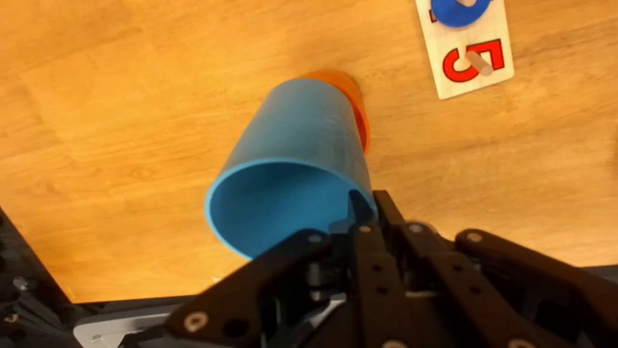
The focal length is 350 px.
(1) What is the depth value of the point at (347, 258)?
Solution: About 11.9 cm.
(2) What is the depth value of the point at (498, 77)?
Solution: About 25.7 cm.
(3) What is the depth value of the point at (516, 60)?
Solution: About 25.8 cm.
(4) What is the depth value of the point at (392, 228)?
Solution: About 13.5 cm.
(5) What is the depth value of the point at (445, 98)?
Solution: About 27.3 cm.
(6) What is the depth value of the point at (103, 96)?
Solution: About 33.6 cm.
